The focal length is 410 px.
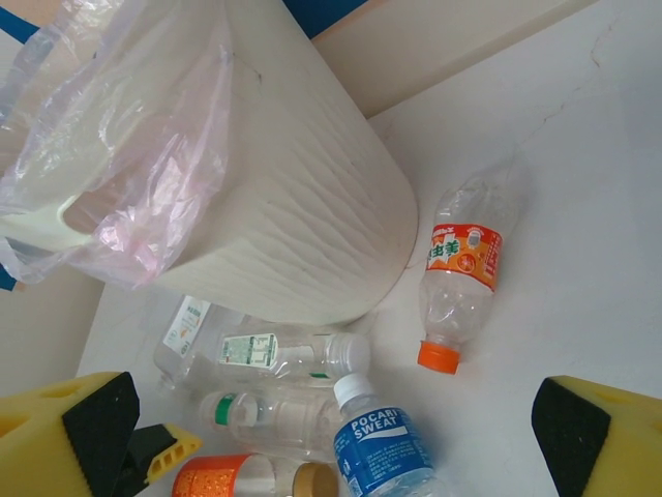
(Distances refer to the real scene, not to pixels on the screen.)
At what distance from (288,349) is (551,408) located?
311 mm

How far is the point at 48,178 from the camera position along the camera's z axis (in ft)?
0.653

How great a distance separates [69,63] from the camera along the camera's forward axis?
37.2 centimetres

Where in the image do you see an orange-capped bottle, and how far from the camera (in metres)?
[462, 270], 0.300 metres

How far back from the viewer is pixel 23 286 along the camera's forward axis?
2.449 feet

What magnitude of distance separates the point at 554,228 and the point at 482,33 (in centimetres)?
23.8

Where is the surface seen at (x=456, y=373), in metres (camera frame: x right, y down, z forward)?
(0.102, 0.100, 0.325)

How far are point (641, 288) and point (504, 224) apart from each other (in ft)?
0.327

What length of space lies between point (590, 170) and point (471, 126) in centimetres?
13.0

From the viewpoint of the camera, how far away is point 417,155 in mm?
450

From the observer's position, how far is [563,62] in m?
0.387

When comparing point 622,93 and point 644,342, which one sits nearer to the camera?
point 644,342

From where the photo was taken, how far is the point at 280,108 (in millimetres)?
251

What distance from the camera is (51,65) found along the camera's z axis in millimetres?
365

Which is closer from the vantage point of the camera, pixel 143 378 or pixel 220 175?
pixel 220 175

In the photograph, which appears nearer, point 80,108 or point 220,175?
point 80,108

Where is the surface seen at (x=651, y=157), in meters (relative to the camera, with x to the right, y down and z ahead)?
(0.244, -0.069, 0.305)

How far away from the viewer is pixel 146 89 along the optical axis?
19.3cm
